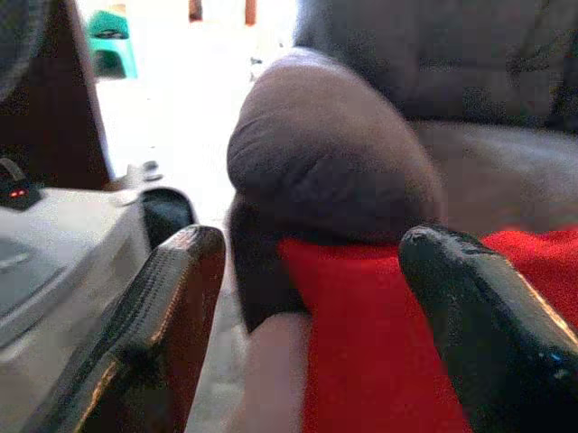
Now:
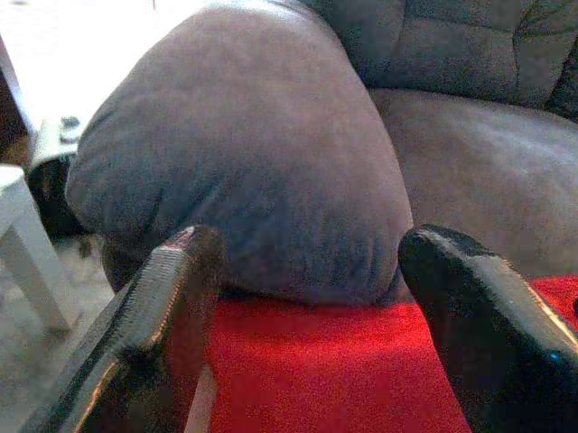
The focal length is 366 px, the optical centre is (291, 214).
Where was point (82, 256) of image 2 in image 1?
hidden
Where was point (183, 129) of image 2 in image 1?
[296, 128]
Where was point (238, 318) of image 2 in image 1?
[330, 251]
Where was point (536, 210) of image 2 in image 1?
[538, 192]
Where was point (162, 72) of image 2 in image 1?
[271, 101]
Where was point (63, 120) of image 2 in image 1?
[146, 164]
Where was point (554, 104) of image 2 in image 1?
[554, 122]
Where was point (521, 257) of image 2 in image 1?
[529, 223]
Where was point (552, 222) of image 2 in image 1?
[552, 200]
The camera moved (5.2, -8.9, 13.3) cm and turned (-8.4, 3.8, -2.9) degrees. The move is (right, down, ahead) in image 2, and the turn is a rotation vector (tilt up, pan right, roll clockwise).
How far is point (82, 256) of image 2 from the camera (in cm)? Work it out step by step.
Same point in image 1: hidden, so can't triangulate
Depth by eye ≈ 79.7 cm
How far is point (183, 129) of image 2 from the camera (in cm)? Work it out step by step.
Same point in image 1: (296, 128)
Lens distortion: small
With the camera's turn undone = (296, 128) rotated by (8.4, -3.8, 2.9) degrees = (277, 69)
Disparity in x = 277 - 183 = 94 px
Pixels from centre = 277 - 291 = -14 px
Depth = (focal length · move right - pixels from centre · move ahead) / disparity = (366 · 5.2 - (-14) · 13.3) / 94 = (1903.2 - (-186.2)) / 94 = 2089.4 / 94 = 22.2 cm
